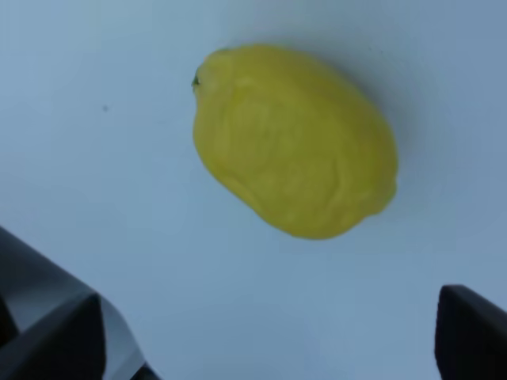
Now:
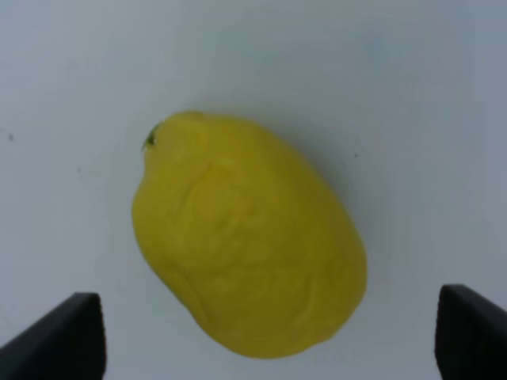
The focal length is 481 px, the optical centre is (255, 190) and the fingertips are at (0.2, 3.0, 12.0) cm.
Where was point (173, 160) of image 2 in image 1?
[211, 91]
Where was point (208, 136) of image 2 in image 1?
[234, 64]
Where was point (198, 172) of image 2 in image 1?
[230, 95]
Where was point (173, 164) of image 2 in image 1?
[211, 94]
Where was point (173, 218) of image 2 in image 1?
[217, 135]
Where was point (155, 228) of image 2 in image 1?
[208, 146]
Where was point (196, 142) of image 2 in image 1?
[226, 71]
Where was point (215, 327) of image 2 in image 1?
[269, 214]
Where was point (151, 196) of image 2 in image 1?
[200, 123]
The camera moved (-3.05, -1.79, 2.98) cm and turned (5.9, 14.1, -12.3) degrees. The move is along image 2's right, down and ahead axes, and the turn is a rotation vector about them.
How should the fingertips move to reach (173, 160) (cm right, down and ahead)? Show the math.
Same point in image 1: (211, 91)
Lens distortion: small
Without the rotation = (211, 91) rotated by (-5.9, -14.1, 12.3) degrees = (107, 118)
Shift in x = 107 - 173 = -66 px
Pixels from centre = 107 - 255 = -148 px
Depth = (focal length * move right - pixels from centre * move ahead) / shift = (481 * (-3.05) - (-148) * 2.98) / (-66) = (-1467.05 - (-441.04)) / (-66) = -1026.01 / (-66) = 15.5 cm
Right of the camera = (x - centre x) * depth / focal length = (173 - 255) * 15.5 / 481 = -2.6 cm
Down from the camera = (y - centre y) * depth / focal length = (160 - 190) * 15.5 / 481 = -1.0 cm
From the fingertips = (right, down, depth) - fingertips = (-2.6, -1.0, 15.5) - (0.2, 3.0, 12.0) = (-2.8, -4.0, 3.5) cm
Is that point where the fingertips would close? no
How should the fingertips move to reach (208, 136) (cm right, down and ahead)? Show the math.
Same point in image 1: (234, 64)
Lens distortion: small
Without the rotation = (234, 64) rotated by (-5.9, -14.1, 12.3) degrees = (137, 98)
Shift in x = 137 - 208 = -71 px
Pixels from centre = 137 - 255 = -118 px
Depth = (focal length * move right - pixels from centre * move ahead) / shift = (481 * (-3.05) - (-118) * 2.98) / (-71) = (-1467.05 - (-351.64)) / (-71) = -1115.41 / (-71) = 15.7 cm
Right of the camera = (x - centre x) * depth / focal length = (208 - 255) * 15.7 / 481 = -1.5 cm
Down from the camera = (y - centre y) * depth / focal length = (136 - 190) * 15.7 / 481 = -1.8 cm
From the fingertips = (right, down, depth) - fingertips = (-1.5, -1.8, 15.7) - (0.2, 3.0, 12.0) = (-1.7, -4.8, 3.7) cm
Is that point where the fingertips would close? no
